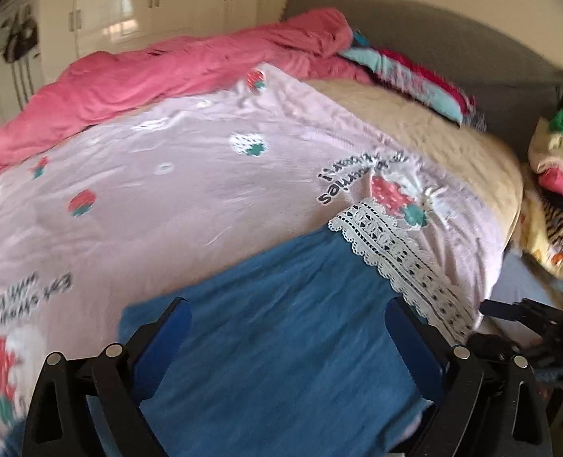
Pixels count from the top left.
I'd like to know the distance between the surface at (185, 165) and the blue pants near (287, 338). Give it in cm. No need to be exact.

30 centimeters

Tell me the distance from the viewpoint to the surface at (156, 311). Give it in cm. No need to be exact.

18 centimeters

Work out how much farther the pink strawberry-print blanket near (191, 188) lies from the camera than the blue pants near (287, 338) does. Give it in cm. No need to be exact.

14 centimeters

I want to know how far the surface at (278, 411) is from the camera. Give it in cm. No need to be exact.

14 centimeters

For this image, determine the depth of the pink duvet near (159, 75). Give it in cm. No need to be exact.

57 centimeters

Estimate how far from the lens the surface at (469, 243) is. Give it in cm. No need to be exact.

28 centimeters

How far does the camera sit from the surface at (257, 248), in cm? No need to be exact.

26 centimeters

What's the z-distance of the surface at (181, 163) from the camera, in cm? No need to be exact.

36 centimeters

